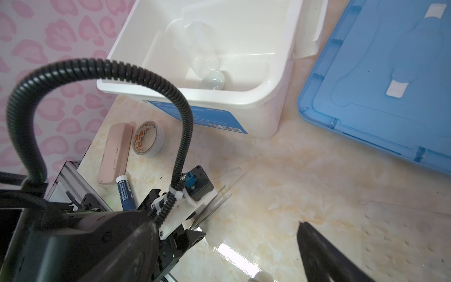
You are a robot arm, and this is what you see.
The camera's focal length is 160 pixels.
With the camera held level facing north, which way from centre lies the blue lid at column 376, row 92, west or east?
east
Which answer, left or right, is the mistaken side of the gripper where the blue lid at column 376, row 92 sits in the camera view?
left
